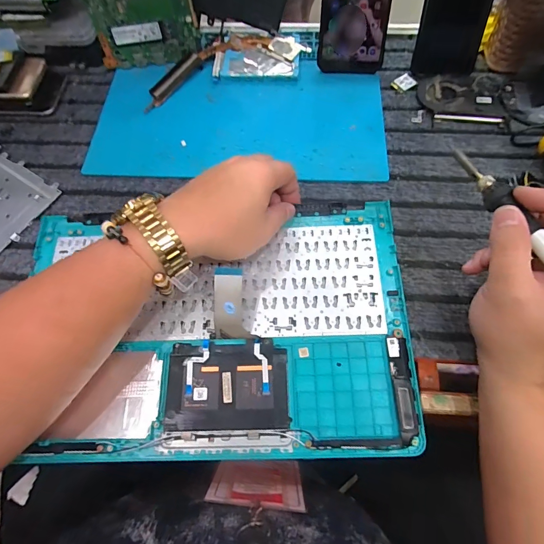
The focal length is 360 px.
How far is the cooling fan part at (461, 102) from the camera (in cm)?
43.5
